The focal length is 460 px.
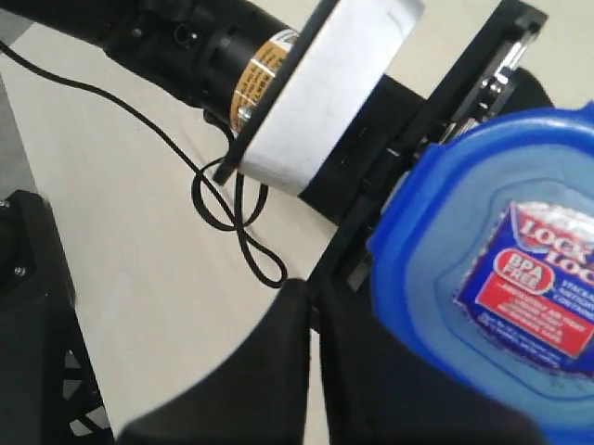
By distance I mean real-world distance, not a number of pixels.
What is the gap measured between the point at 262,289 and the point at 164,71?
0.178 meters

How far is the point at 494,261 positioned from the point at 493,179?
2.3 centimetres

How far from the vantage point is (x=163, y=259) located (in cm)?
38.2

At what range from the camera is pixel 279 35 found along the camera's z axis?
0.678 feet

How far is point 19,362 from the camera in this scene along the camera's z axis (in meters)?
0.400

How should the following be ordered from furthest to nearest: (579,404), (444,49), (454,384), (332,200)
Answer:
(444,49), (332,200), (579,404), (454,384)

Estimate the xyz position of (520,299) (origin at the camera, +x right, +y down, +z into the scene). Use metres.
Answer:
(0.058, 0.025, 0.119)

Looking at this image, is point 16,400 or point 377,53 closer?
point 377,53

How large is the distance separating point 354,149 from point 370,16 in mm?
55

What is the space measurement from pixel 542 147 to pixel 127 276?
13.78 inches

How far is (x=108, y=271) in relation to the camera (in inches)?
15.85

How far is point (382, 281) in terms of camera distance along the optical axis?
5.22 inches

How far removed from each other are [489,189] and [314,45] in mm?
72

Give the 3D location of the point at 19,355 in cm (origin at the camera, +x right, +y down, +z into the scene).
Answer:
(-24.0, 13.2, 40.1)

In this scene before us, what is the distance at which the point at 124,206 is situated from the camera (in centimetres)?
41.2

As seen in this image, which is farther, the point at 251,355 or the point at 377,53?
the point at 377,53

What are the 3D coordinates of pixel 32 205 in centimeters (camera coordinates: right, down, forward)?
(-25.5, 0.1, 44.9)

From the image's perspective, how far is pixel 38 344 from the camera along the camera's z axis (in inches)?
15.63

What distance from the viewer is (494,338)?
4.80 inches

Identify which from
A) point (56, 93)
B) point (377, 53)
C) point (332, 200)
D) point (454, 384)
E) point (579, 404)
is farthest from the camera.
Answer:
point (56, 93)

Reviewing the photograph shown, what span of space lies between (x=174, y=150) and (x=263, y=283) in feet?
0.478

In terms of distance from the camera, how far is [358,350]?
7.8cm
